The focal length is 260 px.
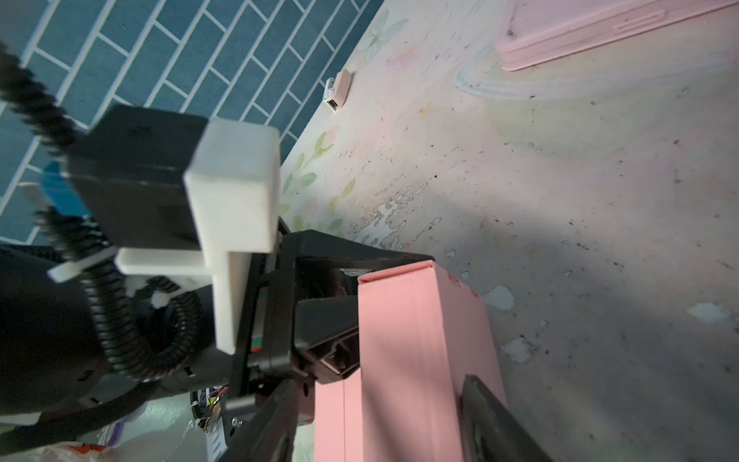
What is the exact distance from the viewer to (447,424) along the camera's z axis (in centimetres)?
8.9

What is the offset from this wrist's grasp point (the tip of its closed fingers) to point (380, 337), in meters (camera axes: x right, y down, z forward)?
(0.003, -0.012, 0.017)

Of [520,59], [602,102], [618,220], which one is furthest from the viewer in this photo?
[520,59]

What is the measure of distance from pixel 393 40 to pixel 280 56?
23.5 centimetres

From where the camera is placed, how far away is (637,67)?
0.645 ft

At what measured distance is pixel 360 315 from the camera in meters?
0.12

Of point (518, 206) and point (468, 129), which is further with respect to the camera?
point (468, 129)

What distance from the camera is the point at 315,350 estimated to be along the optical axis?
12.1 centimetres

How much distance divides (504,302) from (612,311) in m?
0.06

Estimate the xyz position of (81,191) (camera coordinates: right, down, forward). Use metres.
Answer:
(-0.080, -0.013, 0.071)

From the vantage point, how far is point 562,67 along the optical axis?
234mm

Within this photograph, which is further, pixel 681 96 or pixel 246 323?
pixel 681 96

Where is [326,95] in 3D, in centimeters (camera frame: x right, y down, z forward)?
(-8.5, -23.9, 45.6)

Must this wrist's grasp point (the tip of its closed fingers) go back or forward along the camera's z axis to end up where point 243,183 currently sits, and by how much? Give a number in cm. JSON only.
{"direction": "back", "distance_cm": 2.3}

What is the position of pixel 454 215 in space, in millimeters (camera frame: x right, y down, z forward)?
(75, -23, 248)

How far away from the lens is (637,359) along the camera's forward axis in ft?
0.48

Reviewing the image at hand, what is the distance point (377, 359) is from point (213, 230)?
76 mm

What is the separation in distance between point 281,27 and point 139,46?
231mm

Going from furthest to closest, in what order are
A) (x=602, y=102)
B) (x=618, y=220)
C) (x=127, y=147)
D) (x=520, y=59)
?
(x=520, y=59), (x=602, y=102), (x=618, y=220), (x=127, y=147)

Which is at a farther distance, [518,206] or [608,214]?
[518,206]

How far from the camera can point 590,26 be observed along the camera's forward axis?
20.7 cm

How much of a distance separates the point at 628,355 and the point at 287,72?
63.5 cm

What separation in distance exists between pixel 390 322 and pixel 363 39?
572 mm

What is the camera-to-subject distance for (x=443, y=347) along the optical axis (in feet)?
0.33

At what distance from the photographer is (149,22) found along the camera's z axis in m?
0.40

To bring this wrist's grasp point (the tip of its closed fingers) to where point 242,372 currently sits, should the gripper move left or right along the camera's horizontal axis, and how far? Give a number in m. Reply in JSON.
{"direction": "left", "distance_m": 0.055}

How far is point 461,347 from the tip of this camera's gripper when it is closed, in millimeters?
43
